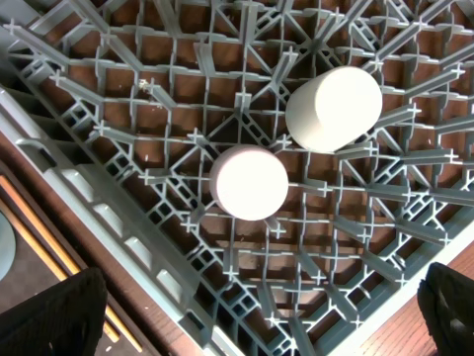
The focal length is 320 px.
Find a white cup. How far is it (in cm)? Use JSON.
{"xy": [334, 105], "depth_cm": 25.8}
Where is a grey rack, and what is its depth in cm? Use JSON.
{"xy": [251, 310], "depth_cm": 35.0}
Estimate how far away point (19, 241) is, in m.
0.341
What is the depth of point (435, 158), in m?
0.327
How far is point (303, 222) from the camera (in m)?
0.352
